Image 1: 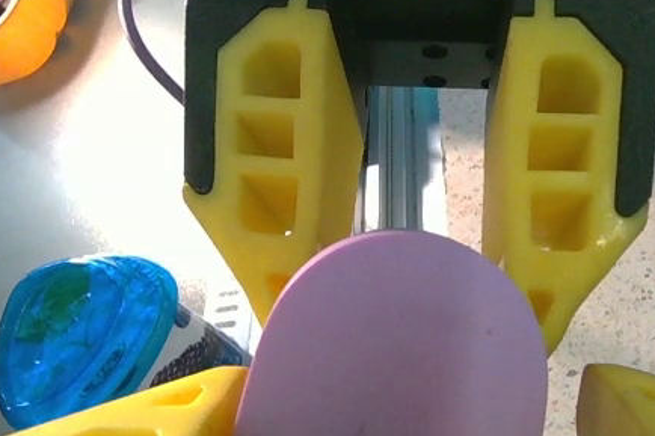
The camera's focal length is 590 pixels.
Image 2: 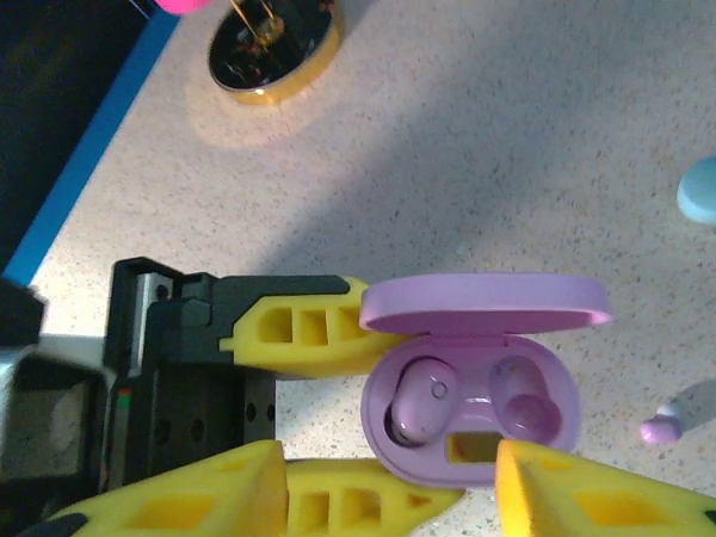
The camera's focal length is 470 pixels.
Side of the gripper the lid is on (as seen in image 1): left
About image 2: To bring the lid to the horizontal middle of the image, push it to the left.
